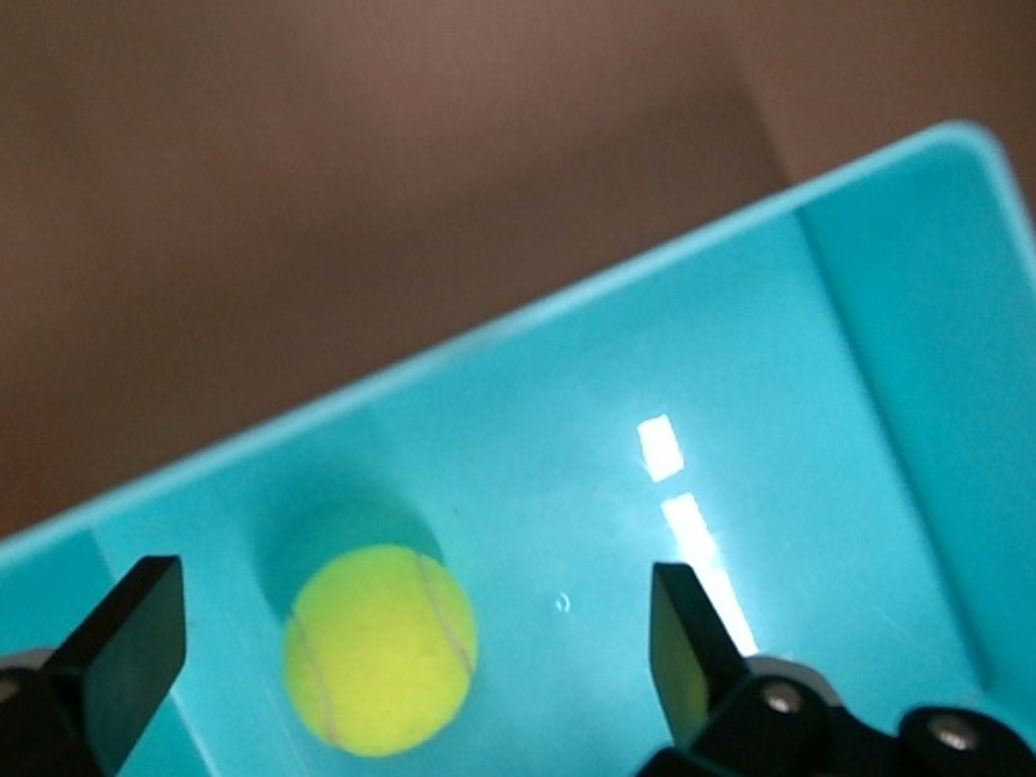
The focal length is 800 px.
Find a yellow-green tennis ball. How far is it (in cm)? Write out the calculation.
Pixel: (382, 625)
Endpoints: (285, 651), (476, 651)
Size in pixels = 476 - 285 = 191 px
Real size ≈ 6.6 cm
Depth = focal length × real size / size in pixels = 800 × 6.6 / 191 = 27.6 cm
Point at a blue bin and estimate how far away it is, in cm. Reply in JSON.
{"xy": [826, 400], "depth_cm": 29.2}
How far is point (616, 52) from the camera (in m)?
0.281
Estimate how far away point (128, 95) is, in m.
0.275
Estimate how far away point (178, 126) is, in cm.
27.6
